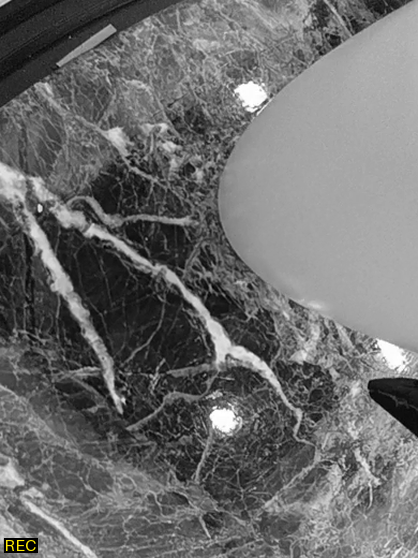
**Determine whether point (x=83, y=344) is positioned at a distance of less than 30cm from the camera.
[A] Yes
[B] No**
[A]

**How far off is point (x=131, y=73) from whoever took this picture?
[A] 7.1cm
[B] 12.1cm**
[B]

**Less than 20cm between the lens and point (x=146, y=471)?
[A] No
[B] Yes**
[B]

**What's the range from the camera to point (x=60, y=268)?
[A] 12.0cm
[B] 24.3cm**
[A]

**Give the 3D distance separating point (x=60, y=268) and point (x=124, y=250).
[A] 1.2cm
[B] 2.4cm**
[B]

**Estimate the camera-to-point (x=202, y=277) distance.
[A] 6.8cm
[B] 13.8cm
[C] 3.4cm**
[B]

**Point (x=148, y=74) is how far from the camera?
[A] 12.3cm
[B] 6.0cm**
[A]

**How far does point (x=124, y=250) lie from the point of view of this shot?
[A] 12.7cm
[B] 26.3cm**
[A]

